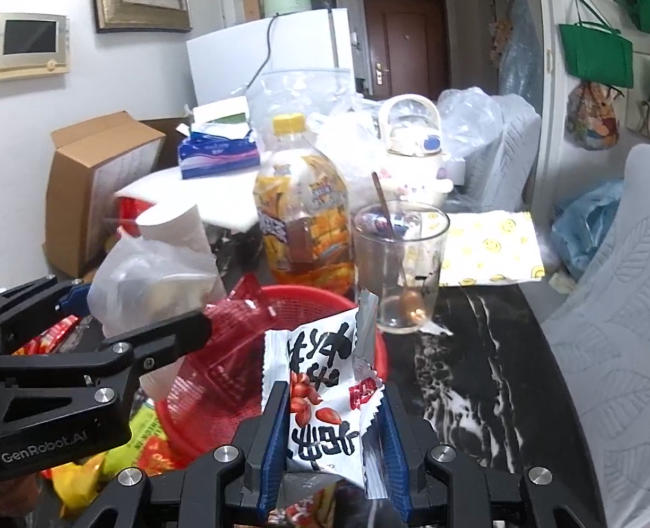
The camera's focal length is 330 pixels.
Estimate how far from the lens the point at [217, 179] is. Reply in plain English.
Looking through the camera, the point at [217, 179] is about 50.8 centimeters away.
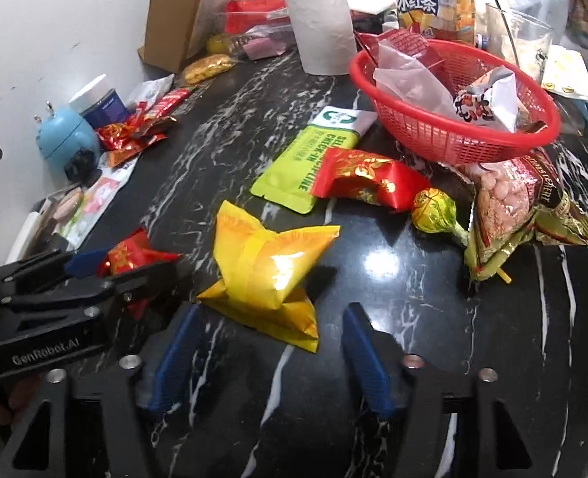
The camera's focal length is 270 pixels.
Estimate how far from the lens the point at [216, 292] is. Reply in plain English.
Looking through the camera, the point at [216, 292] is about 13.9 centimeters away.
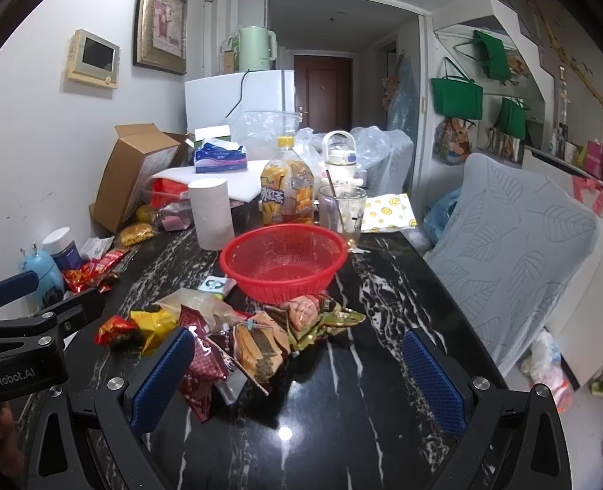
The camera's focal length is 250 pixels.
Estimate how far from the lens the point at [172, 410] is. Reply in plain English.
Looking through the camera, the point at [172, 410] is about 19.4 centimeters away.
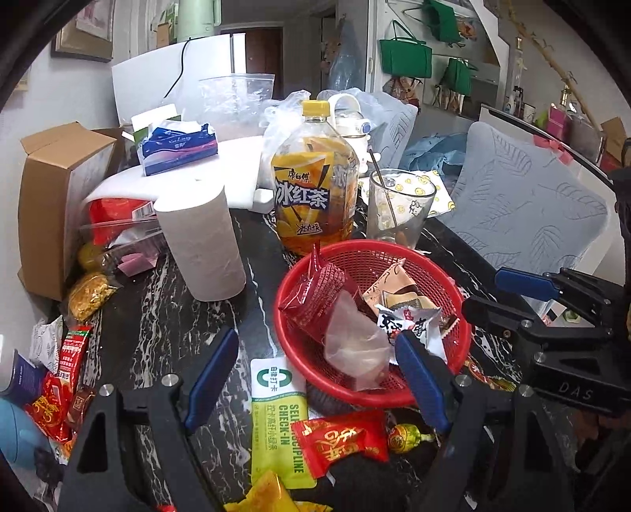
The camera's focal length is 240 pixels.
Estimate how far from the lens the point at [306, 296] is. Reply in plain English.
Looking through the camera, the point at [306, 296] is about 18.2 centimeters away.
